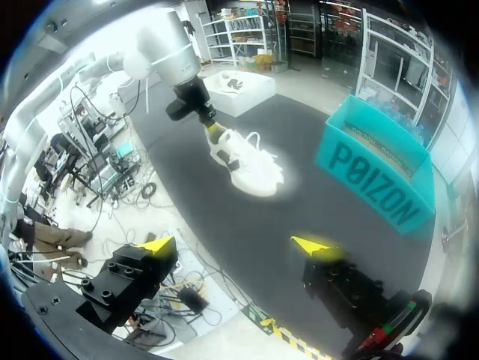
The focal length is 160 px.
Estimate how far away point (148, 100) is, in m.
1.070
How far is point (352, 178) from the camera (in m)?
0.349
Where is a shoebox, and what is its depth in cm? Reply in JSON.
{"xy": [258, 86], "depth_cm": 61.9}
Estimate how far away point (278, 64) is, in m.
2.671
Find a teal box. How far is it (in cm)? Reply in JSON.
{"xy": [368, 151], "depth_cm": 26.2}
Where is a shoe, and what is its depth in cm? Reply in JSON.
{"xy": [255, 172], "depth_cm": 38.5}
